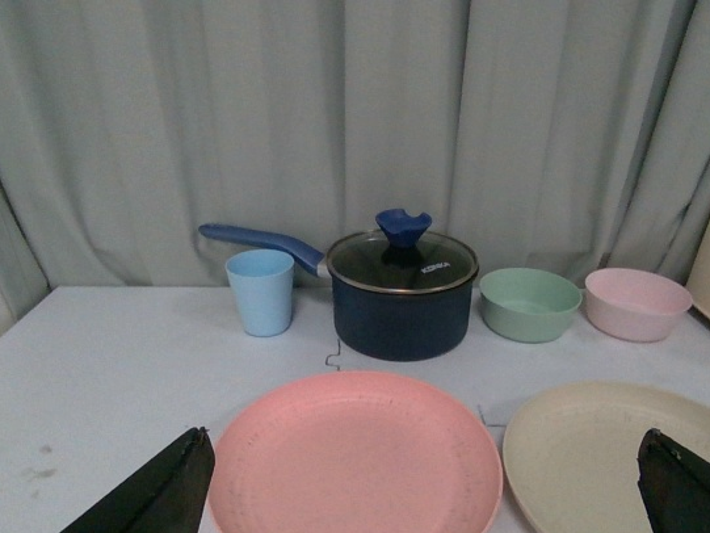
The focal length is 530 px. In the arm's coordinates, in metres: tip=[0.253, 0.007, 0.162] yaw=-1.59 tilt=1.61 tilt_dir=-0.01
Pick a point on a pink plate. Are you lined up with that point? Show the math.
Pink plate: pixel (358, 479)
Spot straight below the gripper: below the picture
Gap right in the picture ≈ -0.011 m
Gap up in the picture ≈ 0.240 m
Picture right, in the arm's axes = (cos(yaw), sin(yaw)) = (cos(-1.59), sin(-1.59)) = (-0.019, -1.000)
Picture up, in the arm's axes = (-sin(yaw), cos(yaw)) = (1.000, -0.019)
Move = gap right × picture right + gap up × picture up = -0.011 × (-0.019, -1.000) + 0.240 × (1.000, -0.019) = (0.240, 0.006) m
Goal = tip + move = (0.253, 0.007) + (0.240, 0.006) = (0.493, 0.013) m
Length of the move = √(0.240² + 0.006²) = 0.240 m
Lined up (within 0.02 m)? 0.240 ≥ 0.02, so no
